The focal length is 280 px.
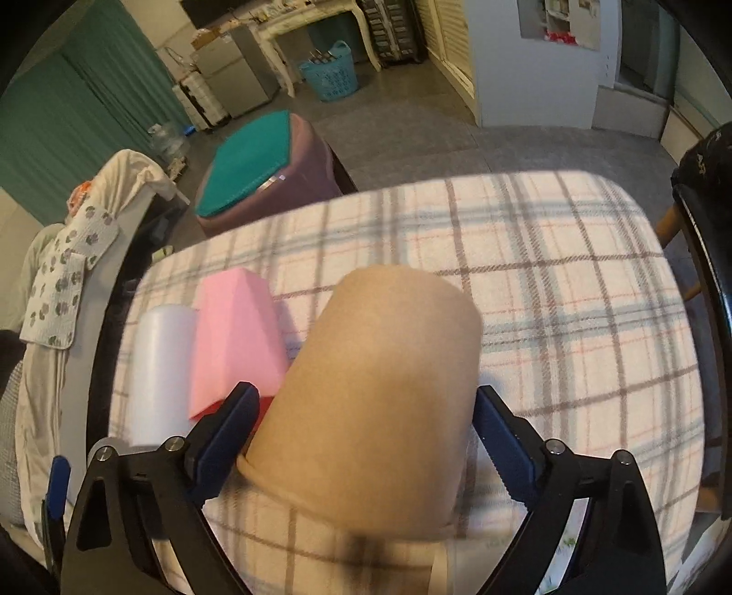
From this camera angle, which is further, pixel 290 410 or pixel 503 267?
pixel 503 267

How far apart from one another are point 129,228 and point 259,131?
3.495ft

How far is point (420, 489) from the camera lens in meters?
0.070

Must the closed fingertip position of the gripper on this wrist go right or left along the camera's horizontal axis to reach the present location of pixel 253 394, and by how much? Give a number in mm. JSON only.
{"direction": "left", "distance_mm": 45}

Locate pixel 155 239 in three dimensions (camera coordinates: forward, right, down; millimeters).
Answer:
(1296, -1250, -407)

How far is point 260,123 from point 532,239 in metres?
0.599

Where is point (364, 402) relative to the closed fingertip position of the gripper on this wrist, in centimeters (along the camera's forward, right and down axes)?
(-4.9, -0.1, -0.9)

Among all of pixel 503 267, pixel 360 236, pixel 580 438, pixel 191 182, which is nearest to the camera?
pixel 580 438

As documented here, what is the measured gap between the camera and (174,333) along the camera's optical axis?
153mm

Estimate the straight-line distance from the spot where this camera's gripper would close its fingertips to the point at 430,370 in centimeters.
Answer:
4.7

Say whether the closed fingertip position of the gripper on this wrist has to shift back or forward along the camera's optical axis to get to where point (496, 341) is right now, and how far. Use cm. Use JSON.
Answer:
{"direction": "forward", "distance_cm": 2.2}

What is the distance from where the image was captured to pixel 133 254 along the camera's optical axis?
1258 mm

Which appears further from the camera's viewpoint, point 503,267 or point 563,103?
point 563,103

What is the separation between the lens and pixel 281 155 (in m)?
0.393

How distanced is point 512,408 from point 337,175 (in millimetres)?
549

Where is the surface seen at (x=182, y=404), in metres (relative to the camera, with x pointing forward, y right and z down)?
(0.133, -0.107, 0.057)

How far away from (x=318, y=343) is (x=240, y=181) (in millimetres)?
414

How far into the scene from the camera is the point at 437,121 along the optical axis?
1072 millimetres

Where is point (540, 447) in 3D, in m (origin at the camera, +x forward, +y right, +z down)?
(0.066, 0.053, 0.042)

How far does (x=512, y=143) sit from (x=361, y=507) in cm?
126.0

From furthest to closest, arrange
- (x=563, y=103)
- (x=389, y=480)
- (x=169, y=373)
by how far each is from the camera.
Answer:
(x=563, y=103), (x=169, y=373), (x=389, y=480)

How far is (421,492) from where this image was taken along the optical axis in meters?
0.069

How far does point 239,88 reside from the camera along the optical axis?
5.375 feet

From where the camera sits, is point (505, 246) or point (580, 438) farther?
point (505, 246)

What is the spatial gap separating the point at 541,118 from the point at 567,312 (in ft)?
4.257

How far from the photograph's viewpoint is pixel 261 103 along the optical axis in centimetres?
183.6

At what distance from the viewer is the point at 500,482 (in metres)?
0.118
